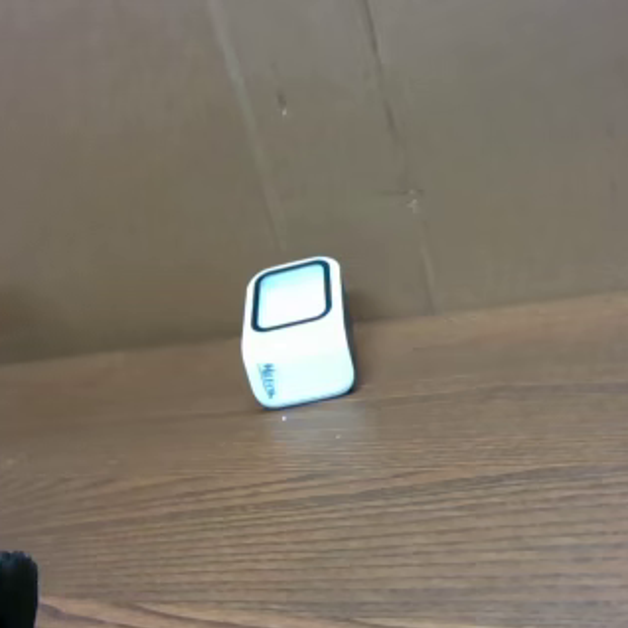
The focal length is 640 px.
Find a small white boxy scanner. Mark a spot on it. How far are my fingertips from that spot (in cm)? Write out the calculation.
Where the fingertips would meet: at (342, 588), depth ≈ 9.5 cm
Small white boxy scanner: at (295, 344), depth ≈ 53.0 cm
Ahead = object depth - fingertip depth = 53.0 - 9.5 = 43.5 cm
Right of the fingertips ≈ -4.0 cm
Down from the fingertips ≈ -4.2 cm
Straight-line distance = √(ahead² + right² + down²) = √(43.5² + (-4.0)² + (-4.2)²) = 43.9 cm
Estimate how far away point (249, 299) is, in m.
0.583
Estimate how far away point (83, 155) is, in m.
0.697
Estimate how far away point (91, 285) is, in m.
0.782
